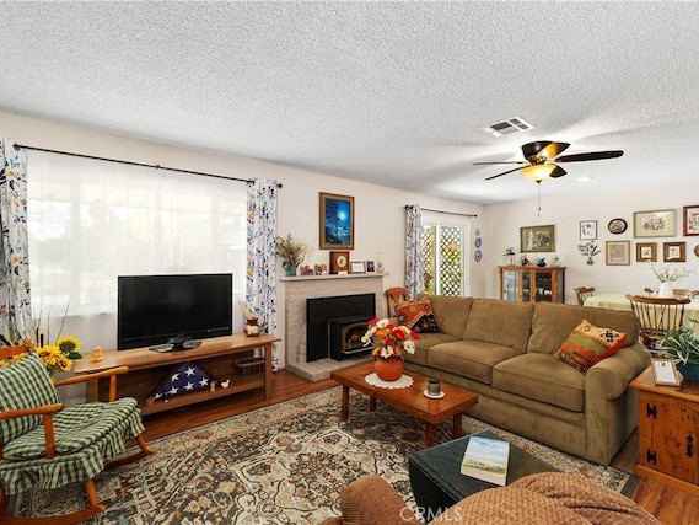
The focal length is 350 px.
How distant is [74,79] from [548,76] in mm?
2973

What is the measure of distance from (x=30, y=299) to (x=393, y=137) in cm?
332

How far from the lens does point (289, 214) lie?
4.44m

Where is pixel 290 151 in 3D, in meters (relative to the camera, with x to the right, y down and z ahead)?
(-0.63, -1.17, 3.75)

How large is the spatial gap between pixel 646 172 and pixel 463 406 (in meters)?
4.39

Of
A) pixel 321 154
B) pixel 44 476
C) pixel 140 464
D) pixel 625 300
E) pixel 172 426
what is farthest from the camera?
pixel 625 300

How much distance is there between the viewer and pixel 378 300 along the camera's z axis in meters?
5.33

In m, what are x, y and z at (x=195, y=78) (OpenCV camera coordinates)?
(-0.97, -1.16, 2.21)

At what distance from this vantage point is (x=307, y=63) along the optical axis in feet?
6.75

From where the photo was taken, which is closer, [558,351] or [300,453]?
[300,453]

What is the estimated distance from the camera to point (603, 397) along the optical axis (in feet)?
7.61

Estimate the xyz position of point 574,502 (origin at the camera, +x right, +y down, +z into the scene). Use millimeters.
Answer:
(432, 461, 686)

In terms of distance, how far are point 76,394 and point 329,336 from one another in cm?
261

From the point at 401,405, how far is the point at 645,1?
2.49 m

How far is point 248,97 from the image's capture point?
2.49 m

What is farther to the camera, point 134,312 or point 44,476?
point 134,312

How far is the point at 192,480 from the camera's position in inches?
85.3

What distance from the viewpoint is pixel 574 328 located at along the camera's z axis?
3.10 m

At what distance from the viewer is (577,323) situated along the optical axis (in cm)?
310

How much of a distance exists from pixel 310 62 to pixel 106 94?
1486mm

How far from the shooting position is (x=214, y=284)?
341 cm

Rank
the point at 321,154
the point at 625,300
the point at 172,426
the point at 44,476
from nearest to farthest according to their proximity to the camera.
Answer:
the point at 44,476
the point at 172,426
the point at 321,154
the point at 625,300
